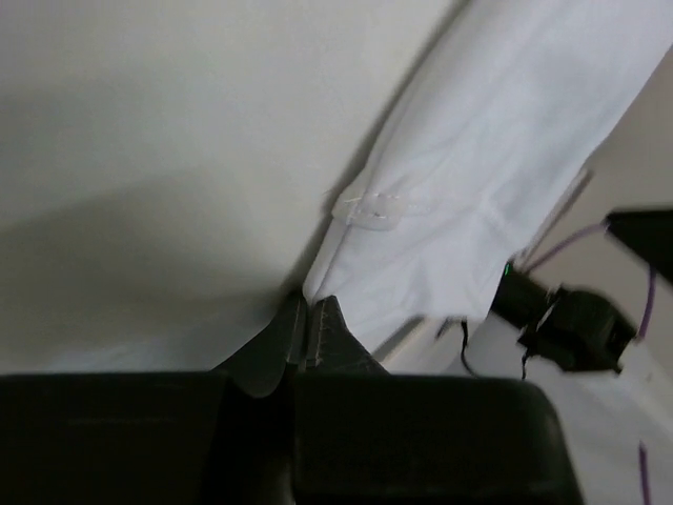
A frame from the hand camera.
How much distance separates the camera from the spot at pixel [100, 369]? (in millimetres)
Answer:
95
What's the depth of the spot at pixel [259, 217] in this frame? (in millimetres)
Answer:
106
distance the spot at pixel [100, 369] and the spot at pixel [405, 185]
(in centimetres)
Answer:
10.5
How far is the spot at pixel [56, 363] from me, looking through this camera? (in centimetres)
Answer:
8.4
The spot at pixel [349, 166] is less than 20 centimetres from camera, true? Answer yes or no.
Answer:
Yes.
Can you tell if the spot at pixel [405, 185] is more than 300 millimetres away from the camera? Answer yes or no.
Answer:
No.
